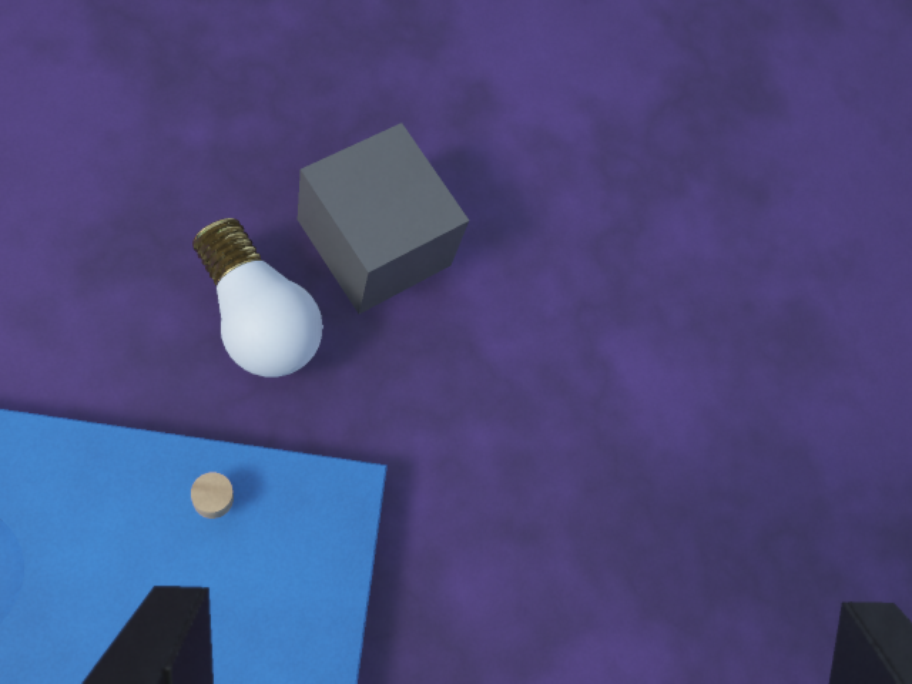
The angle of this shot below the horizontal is 67°.
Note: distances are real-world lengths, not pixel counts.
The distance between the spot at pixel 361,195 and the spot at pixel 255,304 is 0.039 m.
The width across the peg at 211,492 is 0.009 m.
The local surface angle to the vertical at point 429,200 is 90°.
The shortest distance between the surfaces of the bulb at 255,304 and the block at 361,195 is 0.012 m.
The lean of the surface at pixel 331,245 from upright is 0°.
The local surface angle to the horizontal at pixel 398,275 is 90°.
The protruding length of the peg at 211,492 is 0.008 m.
